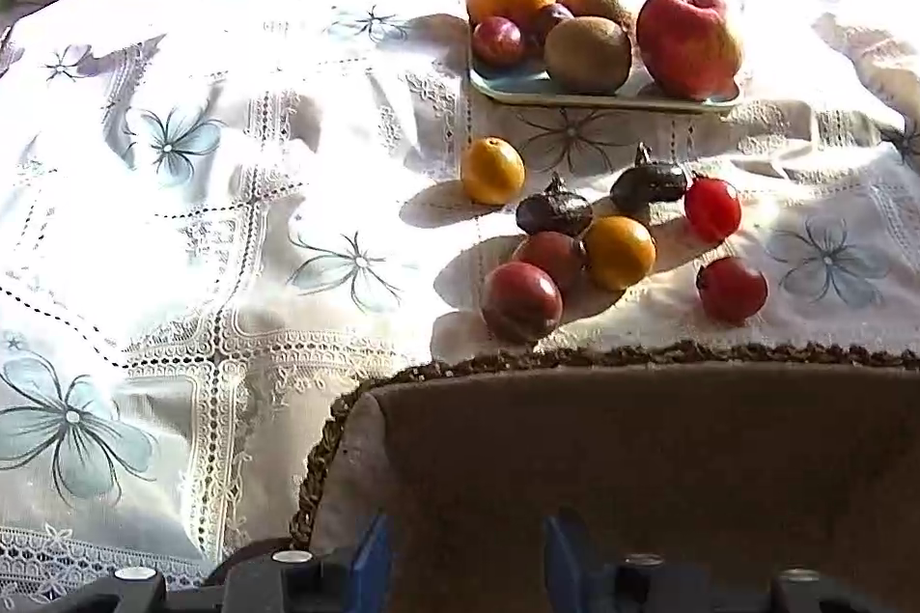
* **measured depth of the small orange located at 621,252:** 14.4 inches
* **estimated 3D distance, the small orange located at 621,252 to the cherry tomato located at 712,205:** 3.0 inches
* **estimated width of the small orange located at 621,252:** 1.4 inches
* **lens-to-tray located at 524,87 distance:** 18.4 inches
